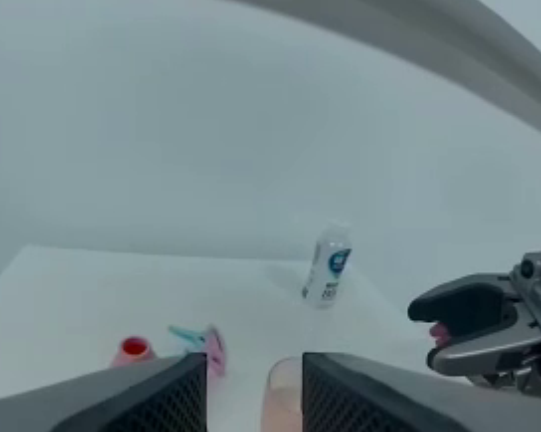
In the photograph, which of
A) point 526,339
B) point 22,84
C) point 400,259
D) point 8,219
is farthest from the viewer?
point 400,259

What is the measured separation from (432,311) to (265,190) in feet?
1.571

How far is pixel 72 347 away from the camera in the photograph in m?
0.355

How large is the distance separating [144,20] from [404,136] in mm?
685

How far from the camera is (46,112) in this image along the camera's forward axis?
0.510 m

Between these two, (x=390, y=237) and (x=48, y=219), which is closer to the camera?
(x=48, y=219)

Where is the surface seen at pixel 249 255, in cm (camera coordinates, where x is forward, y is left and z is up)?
(74.9, 5.2, -10.1)

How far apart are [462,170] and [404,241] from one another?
29.7 centimetres

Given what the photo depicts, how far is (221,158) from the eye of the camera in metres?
0.647

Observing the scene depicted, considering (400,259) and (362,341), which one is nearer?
(362,341)

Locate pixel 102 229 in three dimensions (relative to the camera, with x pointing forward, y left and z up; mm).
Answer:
(625, 381, -33)

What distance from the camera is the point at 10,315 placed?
36.3cm

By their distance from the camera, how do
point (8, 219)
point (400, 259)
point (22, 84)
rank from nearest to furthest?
point (22, 84) → point (8, 219) → point (400, 259)

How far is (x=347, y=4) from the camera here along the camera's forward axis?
60.0cm

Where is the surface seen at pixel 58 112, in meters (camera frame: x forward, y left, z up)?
(0.517, 0.434, 0.213)

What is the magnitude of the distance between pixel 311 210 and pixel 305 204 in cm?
2.5

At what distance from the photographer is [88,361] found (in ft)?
1.126

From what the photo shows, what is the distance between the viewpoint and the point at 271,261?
0.729 m

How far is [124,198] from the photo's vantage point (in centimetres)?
61.6

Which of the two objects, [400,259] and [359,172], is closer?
[359,172]

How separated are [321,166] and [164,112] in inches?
15.08

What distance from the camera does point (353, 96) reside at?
0.680 metres

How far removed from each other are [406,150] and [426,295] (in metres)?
0.587
